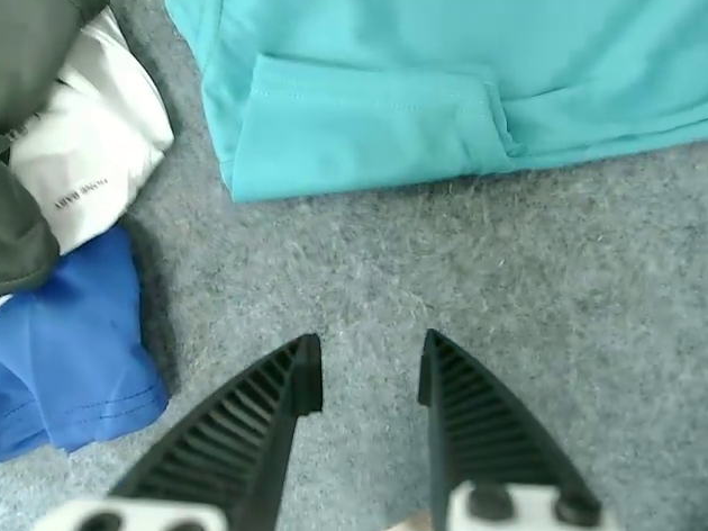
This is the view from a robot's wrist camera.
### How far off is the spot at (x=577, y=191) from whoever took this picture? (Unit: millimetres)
Close to 250 mm.

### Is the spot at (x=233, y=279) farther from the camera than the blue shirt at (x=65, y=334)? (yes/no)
Yes.

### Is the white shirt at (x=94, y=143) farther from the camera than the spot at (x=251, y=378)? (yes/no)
Yes.

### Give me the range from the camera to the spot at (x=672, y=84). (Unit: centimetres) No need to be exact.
Around 24 cm.

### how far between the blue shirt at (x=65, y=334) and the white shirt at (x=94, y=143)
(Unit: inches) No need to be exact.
They're about 3 in apart.

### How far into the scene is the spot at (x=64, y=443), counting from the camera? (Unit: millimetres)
About 233 mm from the camera.

